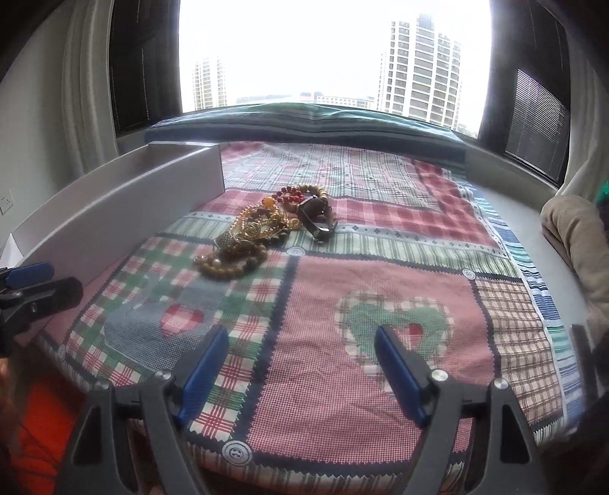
Who's farther from the camera here, the white box at [126, 213] or the spot at [106, 321]?
That would be the white box at [126, 213].
ok so the spot at [422, 130] and the patchwork quilt at [381, 289], which one is further away from the camera in this shot
That's the spot at [422, 130].
From the camera's point of view, is the spot at [326, 205] or the spot at [328, 81] farther away?
It would be the spot at [328, 81].
